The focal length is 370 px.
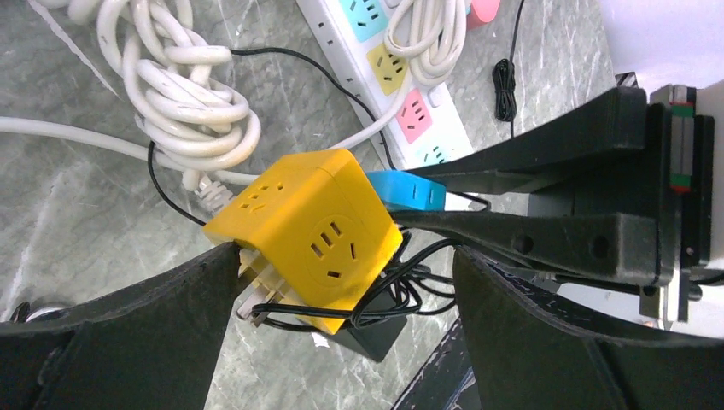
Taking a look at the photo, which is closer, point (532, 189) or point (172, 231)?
point (532, 189)

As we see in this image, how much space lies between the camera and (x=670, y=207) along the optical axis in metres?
0.12

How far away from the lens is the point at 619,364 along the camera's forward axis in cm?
5.3

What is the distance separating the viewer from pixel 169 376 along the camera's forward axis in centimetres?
9.4

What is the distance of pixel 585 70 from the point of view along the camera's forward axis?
0.52m

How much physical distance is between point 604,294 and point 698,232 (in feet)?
1.89

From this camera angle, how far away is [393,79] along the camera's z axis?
0.917 feet

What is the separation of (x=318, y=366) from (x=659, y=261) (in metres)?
0.25

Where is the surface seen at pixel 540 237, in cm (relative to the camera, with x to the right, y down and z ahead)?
(7.1, 1.2, 14.5)

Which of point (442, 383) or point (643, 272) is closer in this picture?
point (643, 272)

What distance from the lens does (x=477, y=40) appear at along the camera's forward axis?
1.243ft

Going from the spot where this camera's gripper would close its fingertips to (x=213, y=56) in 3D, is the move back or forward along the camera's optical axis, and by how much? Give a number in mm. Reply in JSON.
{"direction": "forward", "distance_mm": 29}

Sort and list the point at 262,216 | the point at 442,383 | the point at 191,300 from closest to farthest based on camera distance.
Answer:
the point at 191,300 < the point at 262,216 < the point at 442,383

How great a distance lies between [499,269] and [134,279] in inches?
8.09

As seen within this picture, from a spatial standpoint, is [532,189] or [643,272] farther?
[532,189]

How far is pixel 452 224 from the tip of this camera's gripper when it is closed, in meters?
0.06

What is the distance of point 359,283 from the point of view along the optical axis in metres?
0.16

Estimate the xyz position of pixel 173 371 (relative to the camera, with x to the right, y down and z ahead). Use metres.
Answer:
(-0.049, 0.043, 0.096)

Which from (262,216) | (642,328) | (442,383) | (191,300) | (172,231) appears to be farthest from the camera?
(442,383)

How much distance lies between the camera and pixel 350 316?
0.16m

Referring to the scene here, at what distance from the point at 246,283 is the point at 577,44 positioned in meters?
0.56

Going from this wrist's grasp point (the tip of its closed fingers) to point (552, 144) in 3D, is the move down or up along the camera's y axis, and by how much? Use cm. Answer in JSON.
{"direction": "up", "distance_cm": 4.2}

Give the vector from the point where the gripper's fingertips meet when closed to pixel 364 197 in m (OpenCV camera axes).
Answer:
(0.007, -0.022, 0.014)

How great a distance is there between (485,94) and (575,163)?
273mm

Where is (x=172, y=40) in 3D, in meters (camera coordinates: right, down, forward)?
(-0.093, -0.082, 0.181)

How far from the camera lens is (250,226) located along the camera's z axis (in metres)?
0.14

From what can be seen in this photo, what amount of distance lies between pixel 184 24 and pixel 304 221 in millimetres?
142
